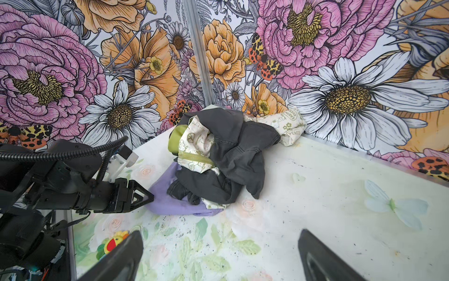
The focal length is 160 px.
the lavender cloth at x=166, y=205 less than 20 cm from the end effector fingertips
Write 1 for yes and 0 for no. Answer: 0
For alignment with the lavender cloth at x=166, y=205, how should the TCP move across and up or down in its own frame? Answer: left by 13.8 cm and down by 22.3 cm
